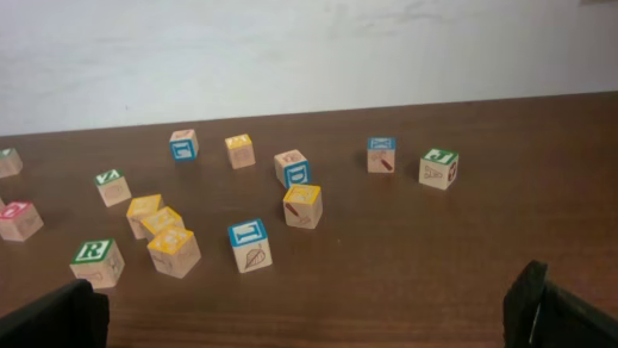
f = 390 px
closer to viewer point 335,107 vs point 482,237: point 482,237
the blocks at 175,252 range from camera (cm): 32.6
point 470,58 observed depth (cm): 58.4
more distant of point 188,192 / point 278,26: point 278,26
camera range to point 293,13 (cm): 55.6
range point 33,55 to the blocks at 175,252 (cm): 50.6
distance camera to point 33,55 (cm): 59.8
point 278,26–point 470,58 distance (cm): 29.2
